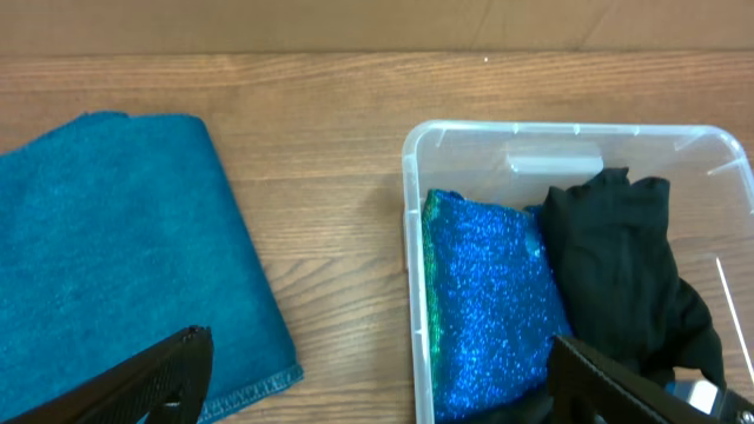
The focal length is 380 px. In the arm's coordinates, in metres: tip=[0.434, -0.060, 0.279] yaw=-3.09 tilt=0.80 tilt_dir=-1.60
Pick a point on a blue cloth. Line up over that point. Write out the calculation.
Blue cloth: at (130, 263)
Going straight down, the gripper lands at: (349, 347)
Gap right in the picture: about -0.187 m
Gap up in the picture: about 0.064 m
Picture right, in the arm's axes = (cos(yaw), sin(yaw)) = (cos(-3.09), sin(-3.09)) = (-0.999, -0.052)
Picture up, in the arm's axes = (-sin(yaw), cos(yaw)) = (0.052, -0.999)
Move = gap right * picture right + gap up * picture up = -0.187 * (-0.999, -0.052) + 0.064 * (0.052, -0.999) = (0.190, -0.054) m
New position = tip + move = (0.434, -0.060) + (0.190, -0.054) = (0.624, -0.114) m
Length of the move = sqrt(0.190^2 + (-0.054)^2) = 0.198 m
Lined up to begin with (within 0.02 m)? 0.198 >= 0.02, so no
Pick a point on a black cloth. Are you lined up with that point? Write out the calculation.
Black cloth: at (637, 312)
Going straight down, the gripper lands at: (349, 347)
Gap right in the picture: about 0.235 m
Gap up in the picture: about 0.030 m
Picture right, in the arm's axes = (cos(yaw), sin(yaw)) = (cos(-3.09), sin(-3.09)) = (-0.999, -0.052)
Picture up, in the arm's axes = (-sin(yaw), cos(yaw)) = (0.052, -0.999)
Move = gap right * picture right + gap up * picture up = 0.235 * (-0.999, -0.052) + 0.030 * (0.052, -0.999) = (-0.233, -0.042) m
New position = tip + move = (0.434, -0.060) + (-0.233, -0.042) = (0.201, -0.102) m
Length of the move = sqrt((-0.233)^2 + (-0.042)^2) = 0.237 m
Lined up (within 0.02 m)? 0.237 >= 0.02, so no
